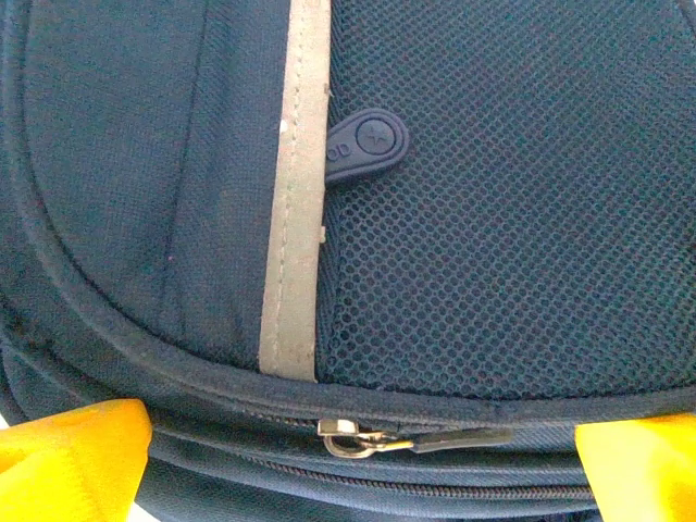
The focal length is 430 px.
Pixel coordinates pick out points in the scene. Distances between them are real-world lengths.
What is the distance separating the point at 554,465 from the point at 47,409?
0.406 feet

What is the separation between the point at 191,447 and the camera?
104 millimetres

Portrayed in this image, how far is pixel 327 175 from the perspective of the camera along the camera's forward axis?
9.8cm

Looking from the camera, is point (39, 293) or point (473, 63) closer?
point (39, 293)

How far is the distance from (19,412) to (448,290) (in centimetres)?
11.1

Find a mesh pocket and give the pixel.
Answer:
(511,218)

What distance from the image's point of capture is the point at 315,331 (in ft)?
0.30

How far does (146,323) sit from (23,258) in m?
0.04

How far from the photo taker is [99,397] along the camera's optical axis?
3.77 inches

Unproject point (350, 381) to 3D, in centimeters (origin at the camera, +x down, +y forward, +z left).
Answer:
(2.5, 8.8, 0.1)

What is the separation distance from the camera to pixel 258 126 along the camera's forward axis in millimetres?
101

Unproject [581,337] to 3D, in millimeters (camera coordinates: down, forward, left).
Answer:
(17, 97, -52)

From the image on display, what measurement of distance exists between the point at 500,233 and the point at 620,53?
74 millimetres

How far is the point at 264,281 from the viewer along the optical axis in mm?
92

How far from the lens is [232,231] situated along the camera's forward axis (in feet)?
0.32

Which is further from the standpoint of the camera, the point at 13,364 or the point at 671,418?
the point at 13,364

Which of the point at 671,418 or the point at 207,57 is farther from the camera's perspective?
the point at 207,57

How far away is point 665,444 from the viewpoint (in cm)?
6.8
